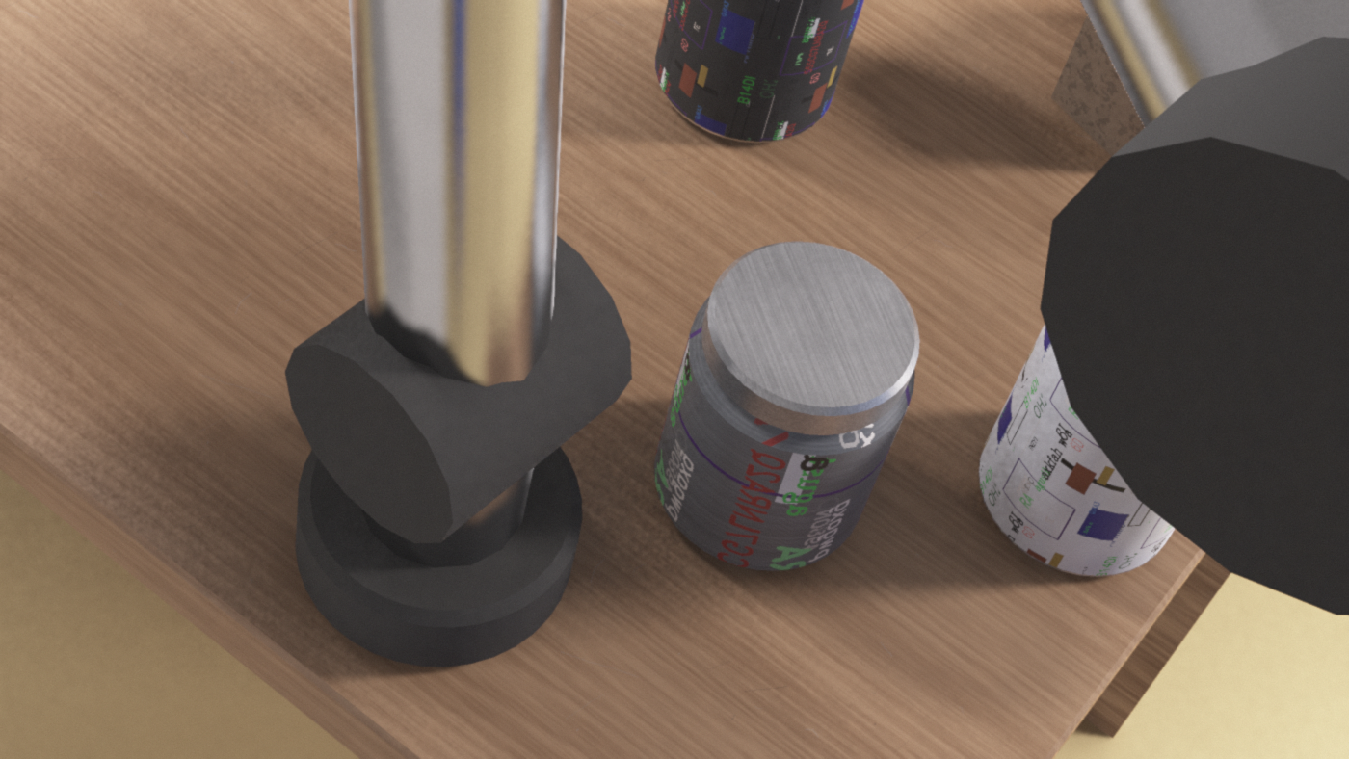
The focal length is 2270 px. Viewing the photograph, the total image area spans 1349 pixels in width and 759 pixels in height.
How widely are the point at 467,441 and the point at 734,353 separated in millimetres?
107

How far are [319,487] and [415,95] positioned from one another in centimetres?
20.9

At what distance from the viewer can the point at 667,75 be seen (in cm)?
90.4

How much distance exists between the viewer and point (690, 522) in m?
0.783

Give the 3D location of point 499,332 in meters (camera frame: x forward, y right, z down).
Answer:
(0.643, -0.049, -0.013)

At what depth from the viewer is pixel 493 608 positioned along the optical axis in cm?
73.1

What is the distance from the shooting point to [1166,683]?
6.069 ft

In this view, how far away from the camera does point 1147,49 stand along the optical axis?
0.299 metres

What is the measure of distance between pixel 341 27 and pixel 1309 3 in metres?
0.668

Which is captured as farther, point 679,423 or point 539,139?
point 679,423

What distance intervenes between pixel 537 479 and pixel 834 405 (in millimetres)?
109

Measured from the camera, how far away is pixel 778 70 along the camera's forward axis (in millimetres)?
871

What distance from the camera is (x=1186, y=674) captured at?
185.8cm

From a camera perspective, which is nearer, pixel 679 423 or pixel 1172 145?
pixel 1172 145

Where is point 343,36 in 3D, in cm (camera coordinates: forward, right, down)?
(90.7, -13.2, -13.7)

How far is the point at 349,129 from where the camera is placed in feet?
2.887

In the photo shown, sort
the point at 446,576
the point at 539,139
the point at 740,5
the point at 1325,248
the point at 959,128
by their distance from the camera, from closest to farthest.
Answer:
the point at 1325,248, the point at 539,139, the point at 446,576, the point at 740,5, the point at 959,128

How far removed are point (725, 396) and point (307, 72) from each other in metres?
0.260

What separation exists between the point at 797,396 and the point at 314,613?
17.9cm

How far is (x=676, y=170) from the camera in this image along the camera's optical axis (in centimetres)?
89.5

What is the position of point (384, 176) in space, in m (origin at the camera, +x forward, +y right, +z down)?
(0.602, -0.077, -0.054)

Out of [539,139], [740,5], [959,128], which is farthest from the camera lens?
[959,128]
